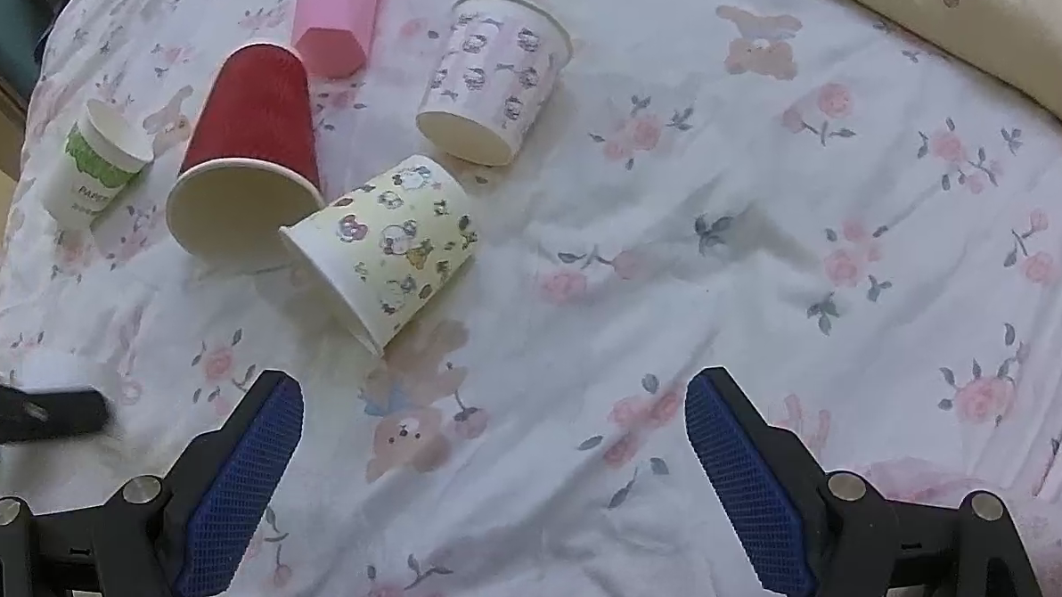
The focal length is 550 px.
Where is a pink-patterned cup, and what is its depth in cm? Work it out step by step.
Pixel: (494, 77)
Endpoints: (439, 61), (549, 98)
Size in pixels = √((549 − 439)² + (98 − 61)²) = 116 px
Physical size ≈ 5.9 cm
Distance from the camera = focal length × physical size ÷ size in pixels = 550 × 5.9 ÷ 116 = 28.0 cm
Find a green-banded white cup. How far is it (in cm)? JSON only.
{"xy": [93, 167], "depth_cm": 31.3}
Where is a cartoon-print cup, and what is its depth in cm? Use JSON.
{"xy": [388, 247], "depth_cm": 21.7}
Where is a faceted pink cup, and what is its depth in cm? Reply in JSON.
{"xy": [336, 6], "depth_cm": 33.4}
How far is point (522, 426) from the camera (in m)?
0.216
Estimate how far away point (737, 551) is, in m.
0.162
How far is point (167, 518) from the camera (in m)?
0.064
